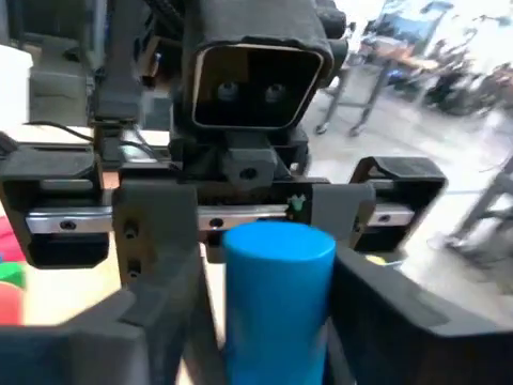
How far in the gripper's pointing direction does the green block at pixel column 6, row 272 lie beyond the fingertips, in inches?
8.2 in.
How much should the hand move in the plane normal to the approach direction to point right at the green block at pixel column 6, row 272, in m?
Move 0.236 m left and 0.145 m down.
